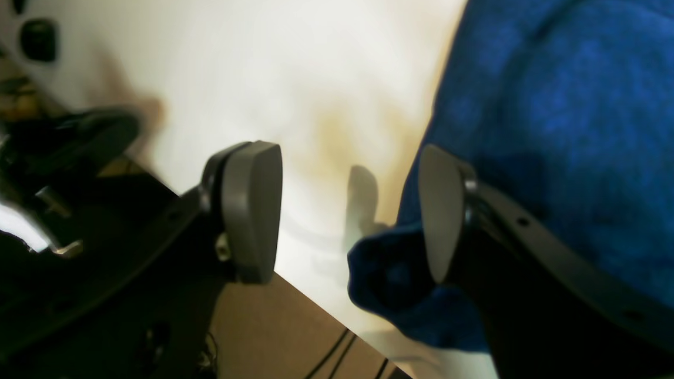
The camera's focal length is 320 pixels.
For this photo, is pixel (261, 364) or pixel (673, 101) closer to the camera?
pixel (673, 101)
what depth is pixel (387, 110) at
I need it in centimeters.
19.8 cm
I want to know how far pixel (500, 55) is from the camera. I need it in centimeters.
14.9 cm
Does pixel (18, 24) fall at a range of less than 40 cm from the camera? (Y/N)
N
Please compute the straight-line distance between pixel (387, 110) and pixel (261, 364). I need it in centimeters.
182.7 cm
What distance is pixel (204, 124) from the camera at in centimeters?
30.1 cm
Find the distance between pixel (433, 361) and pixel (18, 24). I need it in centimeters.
70.1 cm
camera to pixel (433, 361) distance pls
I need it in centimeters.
21.0 cm
